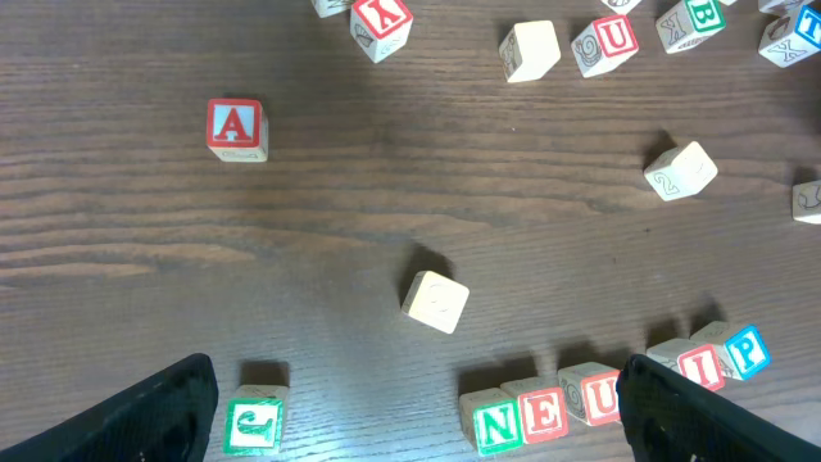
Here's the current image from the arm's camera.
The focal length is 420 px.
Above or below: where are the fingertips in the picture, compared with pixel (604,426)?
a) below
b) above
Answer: b
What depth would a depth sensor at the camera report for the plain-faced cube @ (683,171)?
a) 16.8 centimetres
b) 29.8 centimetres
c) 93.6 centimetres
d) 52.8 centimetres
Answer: b
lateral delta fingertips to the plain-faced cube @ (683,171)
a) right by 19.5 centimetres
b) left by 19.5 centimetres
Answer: a
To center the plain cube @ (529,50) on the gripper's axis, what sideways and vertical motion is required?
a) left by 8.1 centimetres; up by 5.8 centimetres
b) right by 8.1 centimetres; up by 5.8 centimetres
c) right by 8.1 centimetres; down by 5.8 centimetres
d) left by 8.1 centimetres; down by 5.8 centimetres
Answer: b
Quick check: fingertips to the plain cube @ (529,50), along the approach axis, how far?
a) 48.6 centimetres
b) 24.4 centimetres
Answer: b
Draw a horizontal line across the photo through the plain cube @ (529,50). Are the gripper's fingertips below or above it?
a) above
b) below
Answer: b
